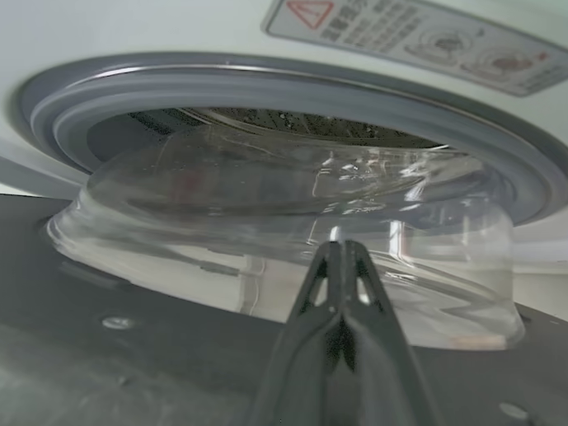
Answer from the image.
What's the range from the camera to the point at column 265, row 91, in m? That's 0.140 m.
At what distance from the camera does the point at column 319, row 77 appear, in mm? Approximately 132 mm.
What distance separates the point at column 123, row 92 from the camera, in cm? 16.1 cm or so.
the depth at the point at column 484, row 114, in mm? 133 mm from the camera.
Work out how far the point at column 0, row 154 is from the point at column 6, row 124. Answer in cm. ~7.8 cm
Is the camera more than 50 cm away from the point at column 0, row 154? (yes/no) No.
